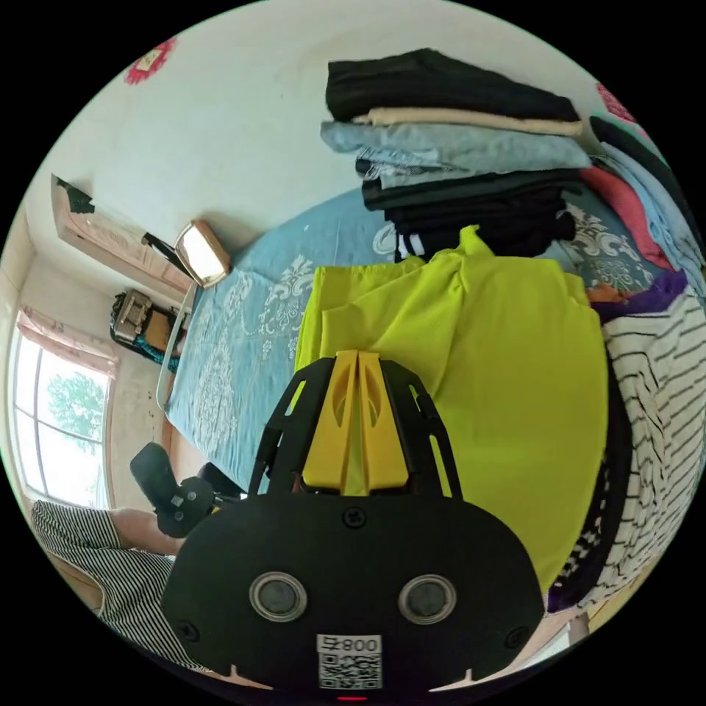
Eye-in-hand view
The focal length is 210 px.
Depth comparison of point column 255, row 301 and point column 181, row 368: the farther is point column 181, row 368.
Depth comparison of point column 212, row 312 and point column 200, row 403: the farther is point column 212, row 312.
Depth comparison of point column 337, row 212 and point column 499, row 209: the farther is point column 337, row 212.
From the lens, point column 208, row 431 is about 656 millimetres away.
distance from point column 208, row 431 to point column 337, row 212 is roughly 961 millimetres
